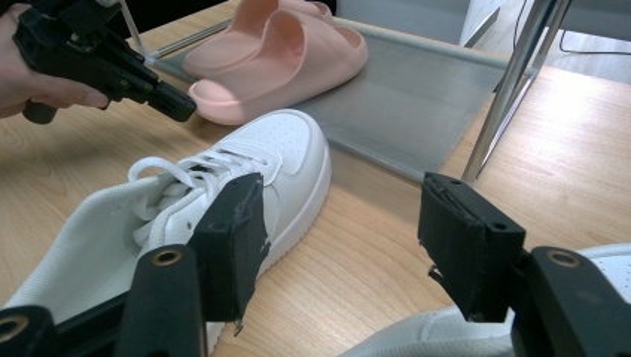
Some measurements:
### By how much does the camera's distance to point x=488, y=159 exceed its distance to point x=276, y=296, in cm? Answer in a sentence.
My estimate is 8.4 centimeters.

### By how much does the camera's distance to point x=125, y=280 exceed its distance to point x=61, y=268, in cm? Answer in a sentence.
My estimate is 4.0 centimeters.

### By how much does the camera's distance to point x=289, y=219 exceed its distance to point x=98, y=262, in cm? Answer in a sentence.
My estimate is 5.4 centimeters.

